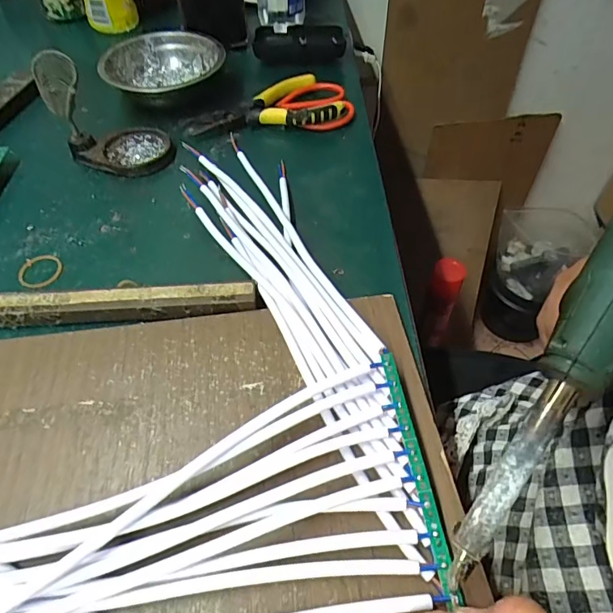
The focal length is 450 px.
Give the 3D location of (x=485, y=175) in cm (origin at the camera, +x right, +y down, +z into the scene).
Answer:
(35.8, -26.2, 90.7)

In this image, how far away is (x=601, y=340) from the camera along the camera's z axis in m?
0.19

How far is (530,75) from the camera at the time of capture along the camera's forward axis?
0.74 metres

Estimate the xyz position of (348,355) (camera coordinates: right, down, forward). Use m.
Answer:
(0.025, 0.030, 0.275)

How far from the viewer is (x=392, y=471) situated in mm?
236

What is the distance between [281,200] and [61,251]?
179 mm

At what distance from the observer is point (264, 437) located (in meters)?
0.25

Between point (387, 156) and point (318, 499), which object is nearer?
point (318, 499)

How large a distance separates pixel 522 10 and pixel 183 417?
72.6 cm

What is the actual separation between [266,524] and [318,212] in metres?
0.25

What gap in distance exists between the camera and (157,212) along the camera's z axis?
0.39 meters

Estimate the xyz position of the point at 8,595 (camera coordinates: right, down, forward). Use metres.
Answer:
(-0.132, 0.128, 0.202)

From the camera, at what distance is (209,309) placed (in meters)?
0.31

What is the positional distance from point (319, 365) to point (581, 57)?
0.74 meters

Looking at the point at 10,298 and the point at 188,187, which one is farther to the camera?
the point at 188,187

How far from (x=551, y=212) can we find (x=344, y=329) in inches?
33.71

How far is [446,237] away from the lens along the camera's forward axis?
0.98m

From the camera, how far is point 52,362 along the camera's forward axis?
0.29 meters

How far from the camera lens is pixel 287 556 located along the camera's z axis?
0.21 metres

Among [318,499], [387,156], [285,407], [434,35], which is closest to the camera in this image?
[318,499]

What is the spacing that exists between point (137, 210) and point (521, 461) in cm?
33.9

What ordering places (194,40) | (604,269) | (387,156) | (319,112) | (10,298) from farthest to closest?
(387,156) → (194,40) → (319,112) → (10,298) → (604,269)

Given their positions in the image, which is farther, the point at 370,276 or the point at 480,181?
the point at 480,181
